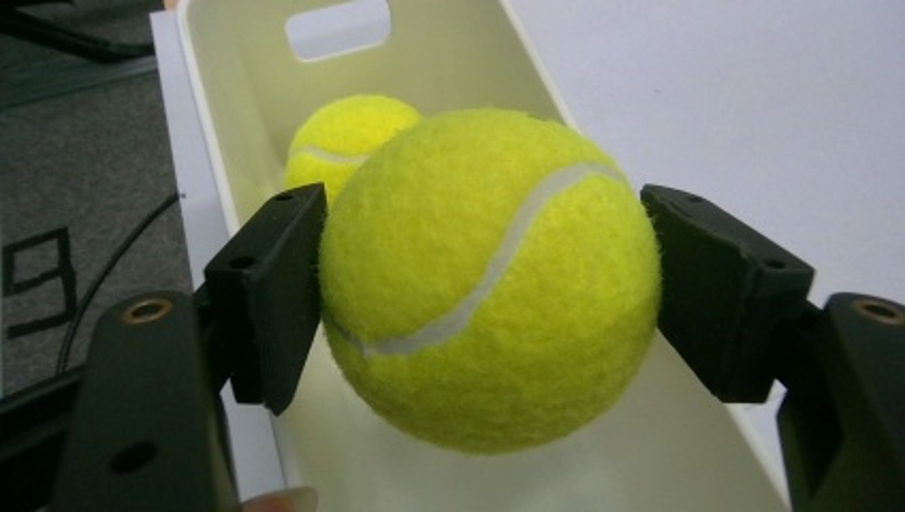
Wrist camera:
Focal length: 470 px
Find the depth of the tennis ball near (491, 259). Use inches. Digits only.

3.0

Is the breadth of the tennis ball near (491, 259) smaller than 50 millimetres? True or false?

false

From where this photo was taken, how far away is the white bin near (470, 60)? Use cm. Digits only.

17.3

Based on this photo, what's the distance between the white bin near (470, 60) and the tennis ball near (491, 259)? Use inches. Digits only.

4.8

